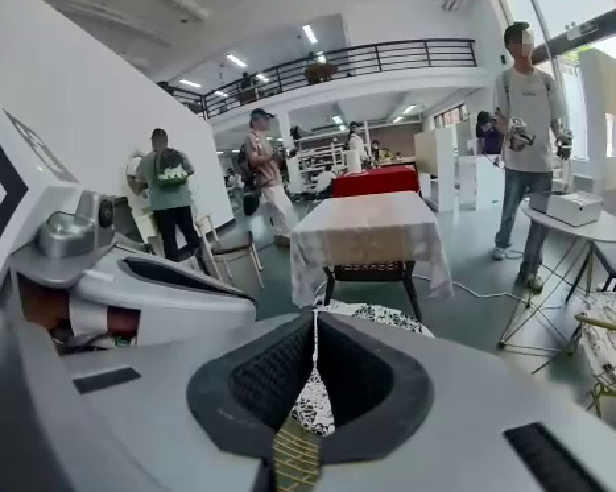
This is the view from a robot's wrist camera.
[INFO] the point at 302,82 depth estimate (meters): 3.92
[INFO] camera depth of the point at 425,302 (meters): 1.18
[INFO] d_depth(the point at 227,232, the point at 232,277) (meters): 1.39
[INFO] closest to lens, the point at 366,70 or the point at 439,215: point at 439,215
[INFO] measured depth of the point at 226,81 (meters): 4.33
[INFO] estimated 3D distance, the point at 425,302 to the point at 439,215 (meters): 1.78
